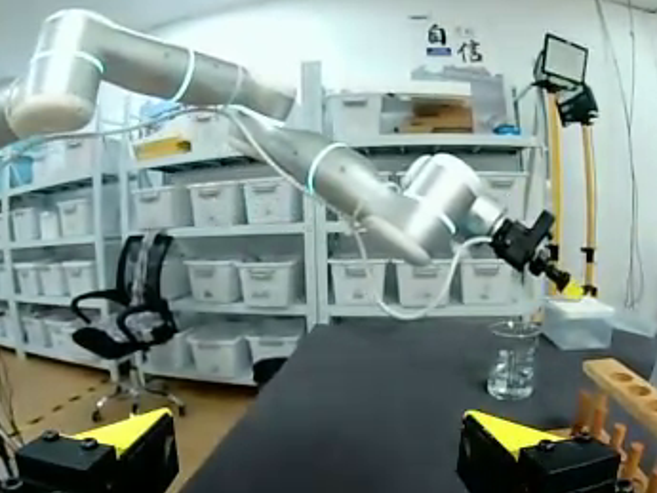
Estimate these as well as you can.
[INFO] farther target (the spot at pixel <178, 311>, the spot at pixel <576, 406>): the spot at pixel <178, 311>
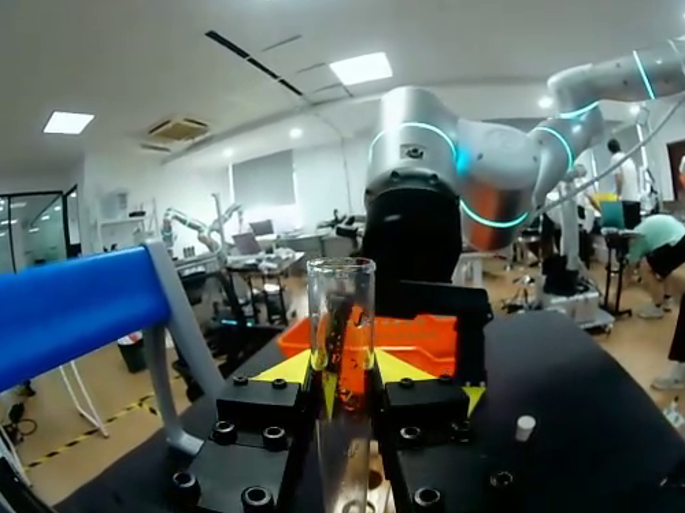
[INFO] farther target (the spot at pixel <236, 186>, the spot at pixel <574, 292>): the spot at pixel <236, 186>
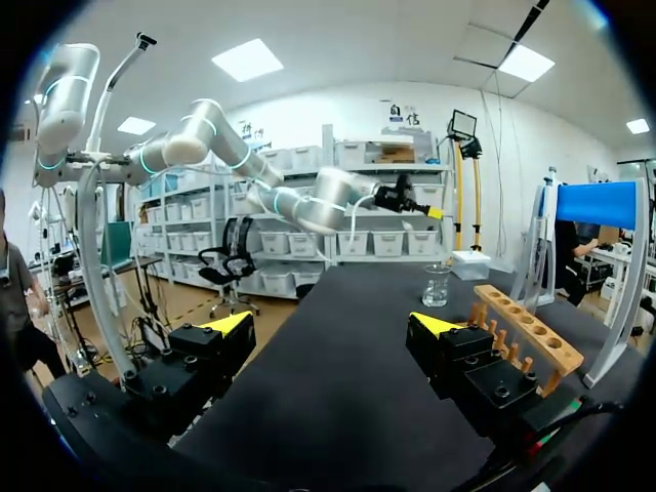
[INFO] farther target (the spot at pixel <327, 60>, the spot at pixel <248, 406>): the spot at pixel <327, 60>
